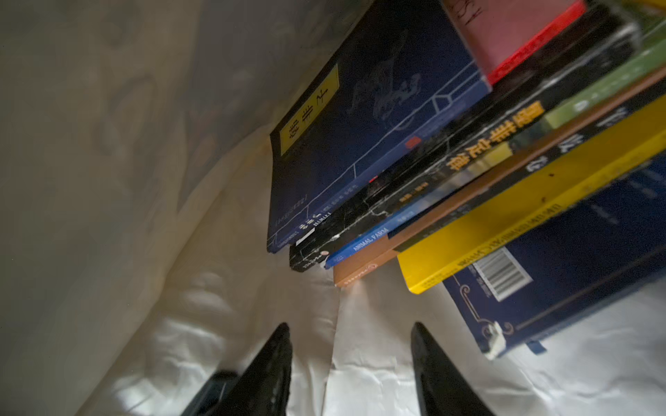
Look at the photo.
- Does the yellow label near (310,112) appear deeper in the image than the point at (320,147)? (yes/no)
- yes
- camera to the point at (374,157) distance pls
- around 4.5 inches
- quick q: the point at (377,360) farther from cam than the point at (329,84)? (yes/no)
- no
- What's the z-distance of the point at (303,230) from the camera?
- around 6.0 inches
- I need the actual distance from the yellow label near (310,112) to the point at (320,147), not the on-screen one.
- around 1.9 inches
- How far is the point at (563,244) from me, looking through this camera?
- around 4.7 inches
